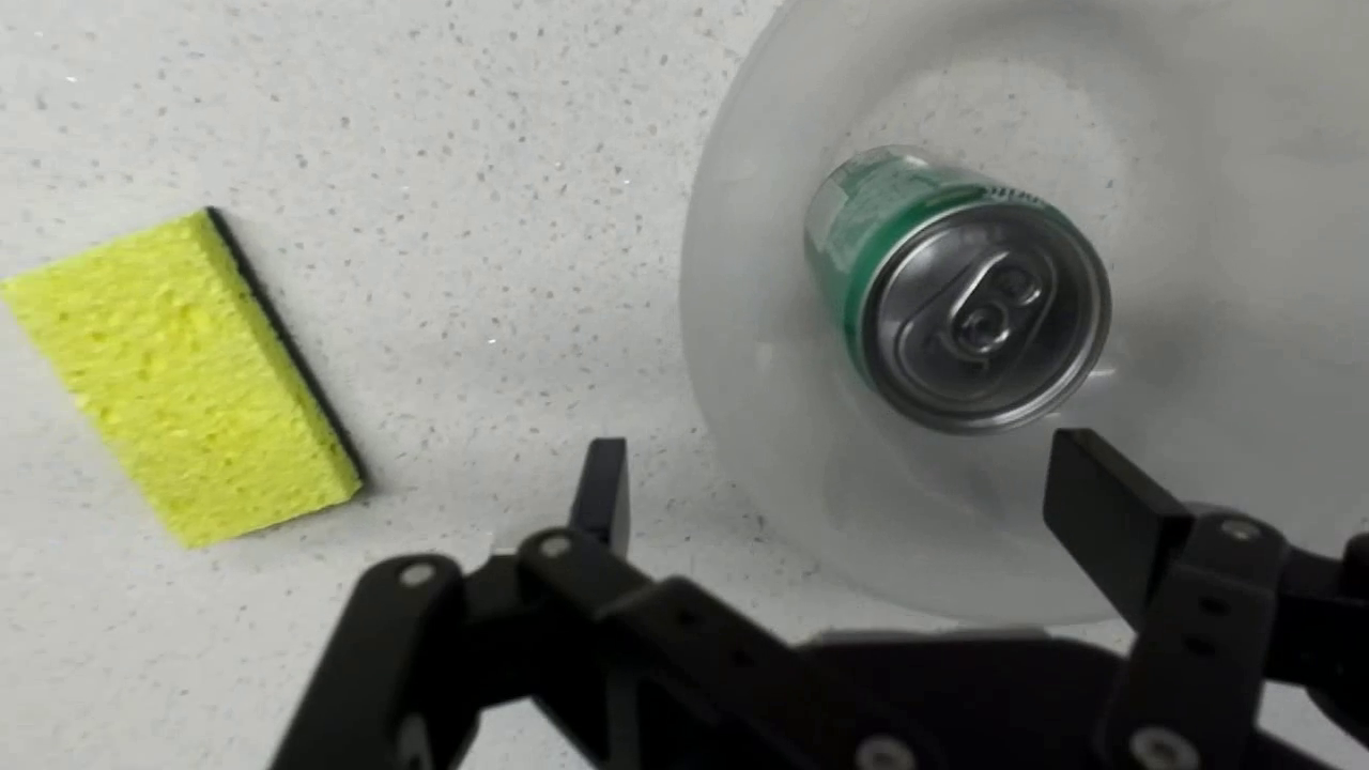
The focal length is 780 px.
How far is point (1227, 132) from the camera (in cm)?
25.5
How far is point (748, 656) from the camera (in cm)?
8.7
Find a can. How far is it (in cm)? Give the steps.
Location: (957, 268)
Opposite edges: (901, 411), (994, 181)
Apparent size = sqrt((994 - 901)^2 + (411 - 181)^2) = 248 px
Physical size ≈ 5.8 cm
Distance from the camera = focal length * physical size / apparent size = 780 * 5.8 / 248 = 18.2 cm
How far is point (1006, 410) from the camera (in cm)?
19.4
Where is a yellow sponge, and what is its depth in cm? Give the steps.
Location: (140, 313)
Opposite edges: (101, 247), (261, 526)
Apparent size = sqrt((261 - 101)^2 + (526 - 247)^2) = 322 px
Physical size ≈ 10.9 cm
Distance from the camera = focal length * physical size / apparent size = 780 * 10.9 / 322 = 26.4 cm
